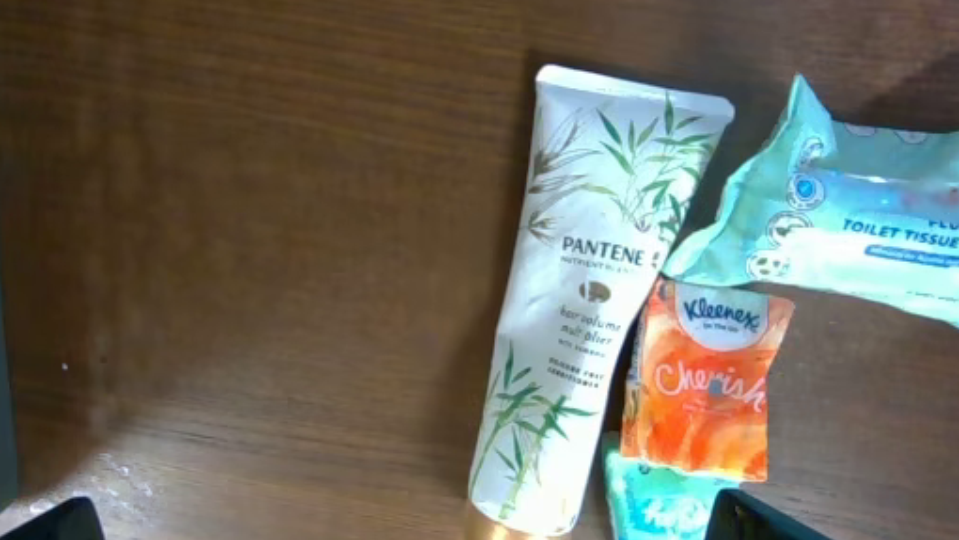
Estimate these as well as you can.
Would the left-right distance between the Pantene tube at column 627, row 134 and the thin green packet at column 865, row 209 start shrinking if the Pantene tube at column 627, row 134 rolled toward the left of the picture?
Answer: No.
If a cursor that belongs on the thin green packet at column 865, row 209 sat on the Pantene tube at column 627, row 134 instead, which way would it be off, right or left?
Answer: Left.
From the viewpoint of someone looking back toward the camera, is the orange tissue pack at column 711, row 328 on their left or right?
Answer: Left.
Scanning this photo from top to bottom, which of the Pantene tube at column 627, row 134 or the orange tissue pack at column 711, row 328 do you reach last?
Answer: The orange tissue pack.
